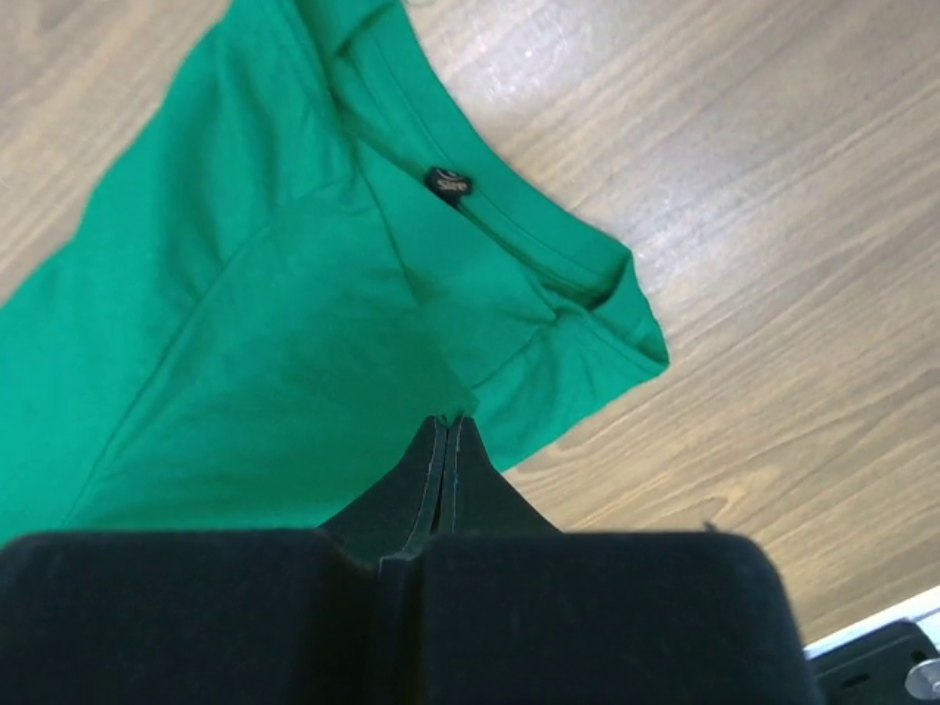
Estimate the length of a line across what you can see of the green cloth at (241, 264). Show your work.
Actual size: about 26.0 cm
Endpoints: (34, 274), (622, 247)
Size in the image = sqrt((622 - 34)^2 + (274 - 247)^2) = 589 px
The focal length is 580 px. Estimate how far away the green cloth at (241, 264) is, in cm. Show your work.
Depth = focal length * actual size / size in the image = 580 * 26.0 / 589 = 25.6 cm
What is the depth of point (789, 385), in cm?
26.4
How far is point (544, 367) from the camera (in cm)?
25.8
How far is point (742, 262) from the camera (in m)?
0.24
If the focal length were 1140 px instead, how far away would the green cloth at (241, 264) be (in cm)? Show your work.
Depth = focal length * actual size / size in the image = 1140 * 26.0 / 589 = 50.3 cm
